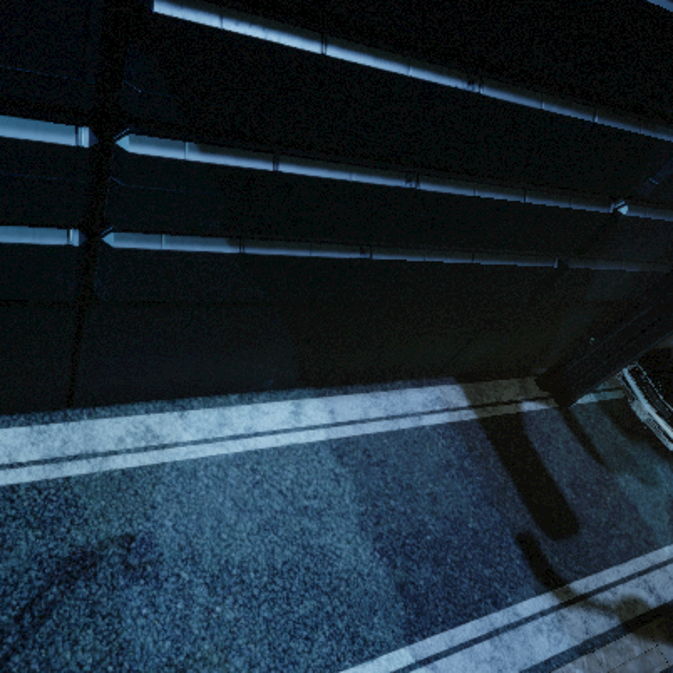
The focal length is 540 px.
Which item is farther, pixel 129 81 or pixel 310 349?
pixel 310 349

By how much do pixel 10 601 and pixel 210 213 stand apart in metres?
4.27

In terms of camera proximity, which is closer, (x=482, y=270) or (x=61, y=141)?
(x=61, y=141)

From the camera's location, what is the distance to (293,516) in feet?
22.5

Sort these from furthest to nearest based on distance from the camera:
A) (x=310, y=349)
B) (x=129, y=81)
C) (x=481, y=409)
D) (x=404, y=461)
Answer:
(x=481, y=409), (x=404, y=461), (x=310, y=349), (x=129, y=81)

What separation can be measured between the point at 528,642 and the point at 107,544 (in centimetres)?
558

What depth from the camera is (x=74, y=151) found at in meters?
3.55

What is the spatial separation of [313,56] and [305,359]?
4.40 metres

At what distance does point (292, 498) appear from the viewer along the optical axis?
702 cm

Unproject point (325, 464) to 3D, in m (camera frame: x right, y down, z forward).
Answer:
(-0.18, 1.83, 7.59)

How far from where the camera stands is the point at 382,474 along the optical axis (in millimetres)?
7918

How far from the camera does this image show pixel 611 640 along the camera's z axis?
791 centimetres

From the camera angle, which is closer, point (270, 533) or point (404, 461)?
point (270, 533)

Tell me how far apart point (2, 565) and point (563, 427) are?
9325 millimetres

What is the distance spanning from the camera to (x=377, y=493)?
302 inches

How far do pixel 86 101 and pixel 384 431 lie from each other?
6380 mm

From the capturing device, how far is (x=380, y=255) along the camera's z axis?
19.3ft

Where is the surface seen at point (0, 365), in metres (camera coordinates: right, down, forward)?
(-3.51, 0.31, 5.26)

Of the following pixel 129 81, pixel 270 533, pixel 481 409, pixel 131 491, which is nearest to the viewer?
pixel 129 81

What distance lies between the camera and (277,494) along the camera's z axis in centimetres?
695

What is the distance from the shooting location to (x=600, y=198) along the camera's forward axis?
22.2 ft

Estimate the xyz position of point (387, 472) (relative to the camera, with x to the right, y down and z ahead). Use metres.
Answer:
(0.72, 2.03, 7.98)

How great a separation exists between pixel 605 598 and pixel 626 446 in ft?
11.7
